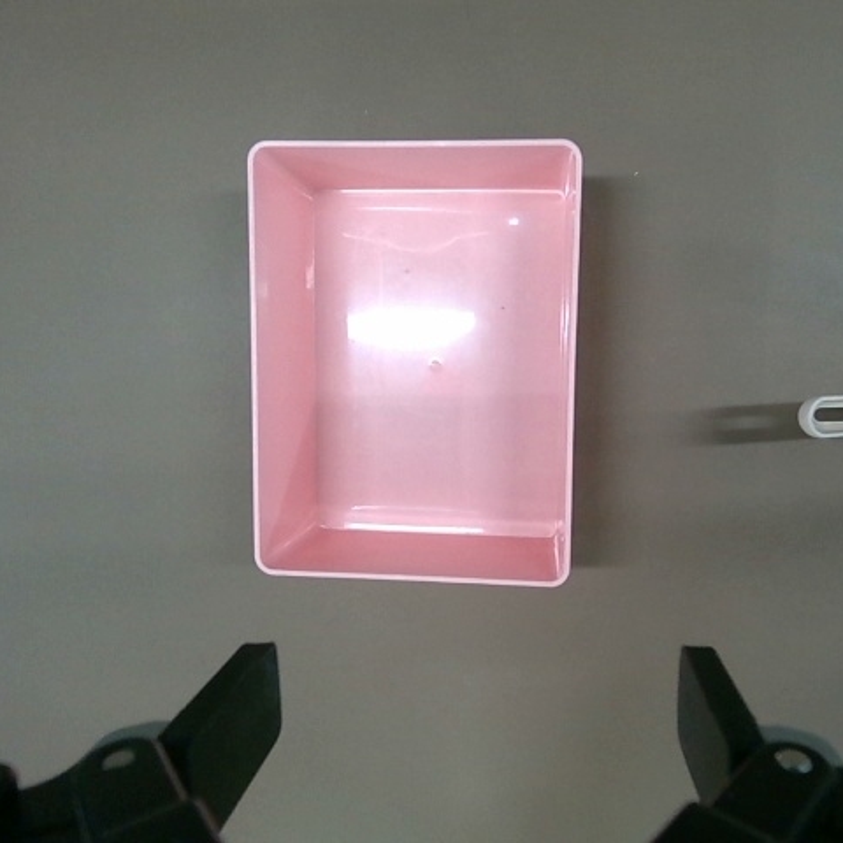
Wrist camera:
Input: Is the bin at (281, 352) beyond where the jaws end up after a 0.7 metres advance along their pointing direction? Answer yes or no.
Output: No
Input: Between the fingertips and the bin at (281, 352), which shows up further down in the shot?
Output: The fingertips.
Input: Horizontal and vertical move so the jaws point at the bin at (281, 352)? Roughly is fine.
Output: 0.19 metres to the left and 0.09 metres up.
